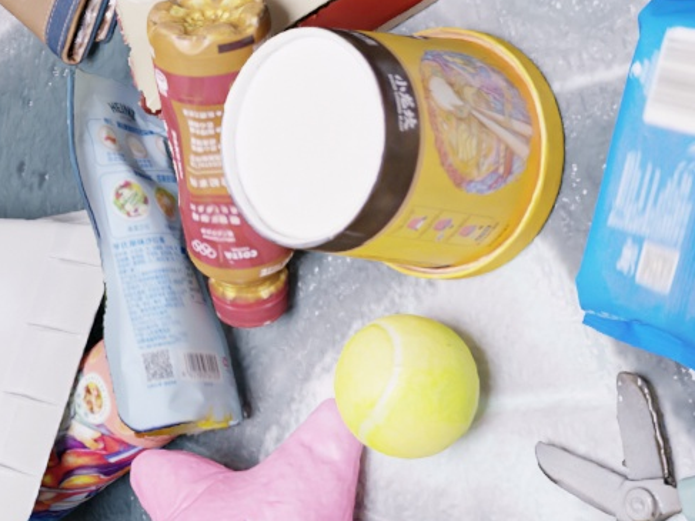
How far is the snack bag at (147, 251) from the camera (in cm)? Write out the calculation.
Endpoints: (114, 80), (184, 433)
Physical span ≈ 18.9 cm
Span in pixels = √((184 - 114)² + (433 - 80)²) = 360 px
Focal length ≈ 1310 px
Distance = focal length × physical span / span in pixels = 1310 × 18.9 / 360 = 68.8 cm
